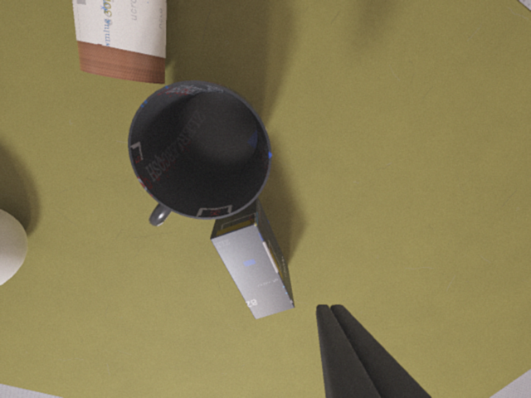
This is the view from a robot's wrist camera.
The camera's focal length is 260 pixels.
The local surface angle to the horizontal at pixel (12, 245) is 88°.
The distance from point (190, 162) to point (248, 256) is 8.8 cm.
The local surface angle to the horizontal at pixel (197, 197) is 87°.
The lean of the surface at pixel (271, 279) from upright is 90°.
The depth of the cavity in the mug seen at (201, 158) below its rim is 6.3 cm.
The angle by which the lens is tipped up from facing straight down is 25°.
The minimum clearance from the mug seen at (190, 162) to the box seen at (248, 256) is 1.8 cm.
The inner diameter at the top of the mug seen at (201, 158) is 7.5 cm.
